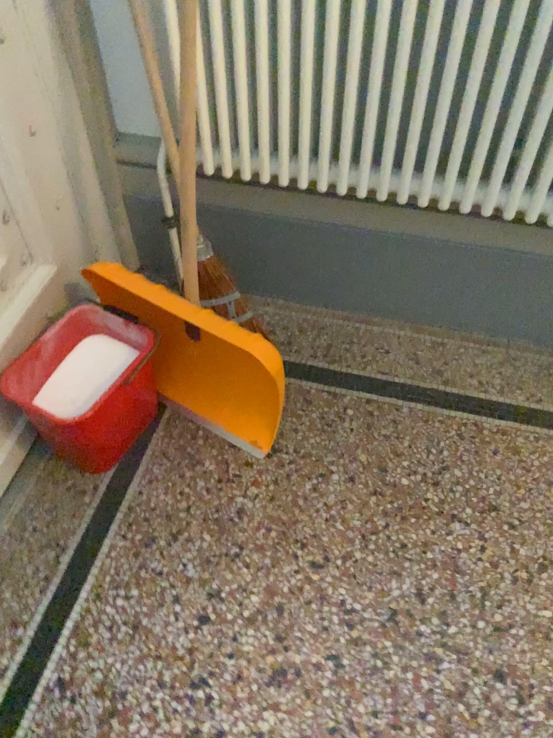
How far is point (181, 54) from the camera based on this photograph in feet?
3.45

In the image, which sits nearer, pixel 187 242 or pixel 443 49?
pixel 443 49

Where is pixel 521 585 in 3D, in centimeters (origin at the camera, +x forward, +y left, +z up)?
(125, -50, -46)

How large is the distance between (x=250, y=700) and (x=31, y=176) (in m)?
1.15

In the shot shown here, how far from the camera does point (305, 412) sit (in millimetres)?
1548

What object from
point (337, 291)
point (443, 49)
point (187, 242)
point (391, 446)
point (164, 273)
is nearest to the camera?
point (443, 49)

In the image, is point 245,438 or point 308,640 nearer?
point 308,640

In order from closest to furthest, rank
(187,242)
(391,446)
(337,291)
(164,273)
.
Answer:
(187,242) → (391,446) → (337,291) → (164,273)

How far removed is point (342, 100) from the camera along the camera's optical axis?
1.25 metres

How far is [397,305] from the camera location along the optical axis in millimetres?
1690

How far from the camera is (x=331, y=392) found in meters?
1.58

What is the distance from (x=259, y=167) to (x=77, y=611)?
1.04 m

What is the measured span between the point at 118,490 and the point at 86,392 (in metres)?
0.24

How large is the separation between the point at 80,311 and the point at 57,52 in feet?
1.85

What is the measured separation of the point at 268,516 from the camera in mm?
1367

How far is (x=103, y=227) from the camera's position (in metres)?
1.67

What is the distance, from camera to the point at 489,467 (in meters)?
1.43

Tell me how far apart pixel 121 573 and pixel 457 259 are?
1077mm

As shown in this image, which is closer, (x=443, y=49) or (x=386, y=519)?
(x=443, y=49)

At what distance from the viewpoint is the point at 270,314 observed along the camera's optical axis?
176cm

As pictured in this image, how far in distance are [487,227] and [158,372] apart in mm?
884

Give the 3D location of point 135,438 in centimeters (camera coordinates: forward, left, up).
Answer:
(151, 35, -19)

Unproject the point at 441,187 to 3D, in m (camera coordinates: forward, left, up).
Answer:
(1.36, -0.37, 0.39)
